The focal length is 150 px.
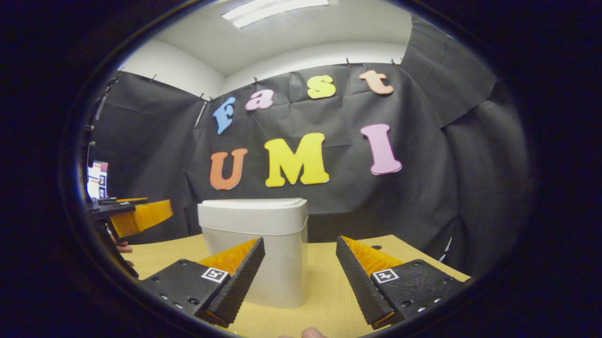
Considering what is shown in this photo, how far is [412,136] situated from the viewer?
2.002 ft

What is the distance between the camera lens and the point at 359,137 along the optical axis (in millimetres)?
726

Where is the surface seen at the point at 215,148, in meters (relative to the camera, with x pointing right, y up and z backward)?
(-0.652, 0.224, -0.965)

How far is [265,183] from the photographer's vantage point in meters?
0.833

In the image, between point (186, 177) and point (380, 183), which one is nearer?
point (380, 183)

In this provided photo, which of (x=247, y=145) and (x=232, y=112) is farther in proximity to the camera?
(x=232, y=112)

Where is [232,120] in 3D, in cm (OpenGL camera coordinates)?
(-54.6, 47.4, -99.0)

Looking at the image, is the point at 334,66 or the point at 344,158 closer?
the point at 344,158

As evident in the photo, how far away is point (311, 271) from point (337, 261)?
0.379 feet

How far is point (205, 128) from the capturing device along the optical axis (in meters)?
1.021

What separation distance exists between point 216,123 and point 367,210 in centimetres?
129.0

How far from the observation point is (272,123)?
882 mm

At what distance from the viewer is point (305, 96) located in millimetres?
864

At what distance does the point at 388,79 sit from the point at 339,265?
118.6 cm

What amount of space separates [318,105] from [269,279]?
3.132 feet

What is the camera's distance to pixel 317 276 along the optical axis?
1.240 feet

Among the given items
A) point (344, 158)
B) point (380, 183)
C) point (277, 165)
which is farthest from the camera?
point (277, 165)

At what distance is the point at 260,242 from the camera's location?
0.453 feet

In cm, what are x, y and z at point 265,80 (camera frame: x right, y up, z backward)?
(-31.3, 88.6, -98.7)

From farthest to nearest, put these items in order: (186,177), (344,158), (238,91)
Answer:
(238,91)
(186,177)
(344,158)

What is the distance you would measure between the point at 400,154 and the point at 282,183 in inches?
25.54

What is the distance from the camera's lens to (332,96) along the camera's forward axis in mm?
817

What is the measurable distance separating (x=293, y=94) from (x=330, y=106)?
28.5 cm
